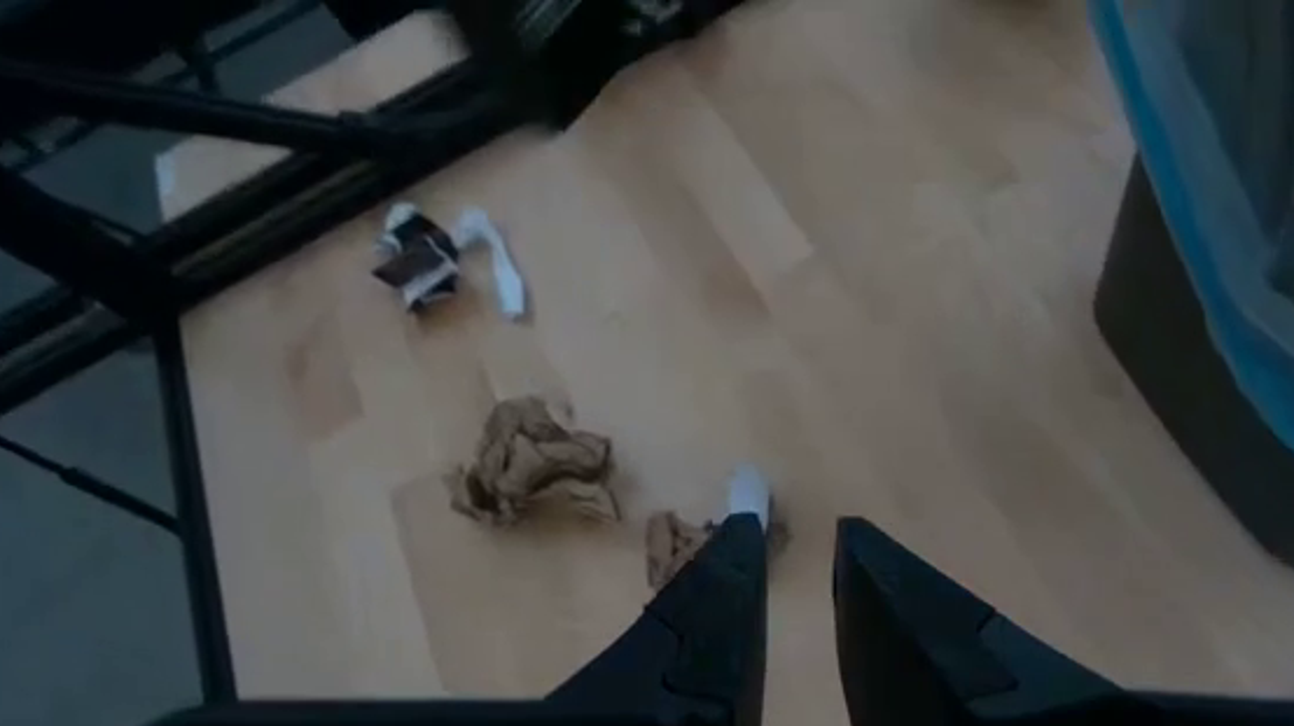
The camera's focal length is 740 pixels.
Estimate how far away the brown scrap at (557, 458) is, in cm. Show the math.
Real size ≈ 8.0 cm
Opposite edges: (474, 462), (609, 456)
Size in the image = √((609 − 474)² + (462 − 456)²) = 135 px
Distance from the camera = focal length × real size / size in the image = 740 × 8.0 / 135 = 43.9 cm
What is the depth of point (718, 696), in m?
0.058
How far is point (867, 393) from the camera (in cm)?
42.4
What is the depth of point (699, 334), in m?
0.465
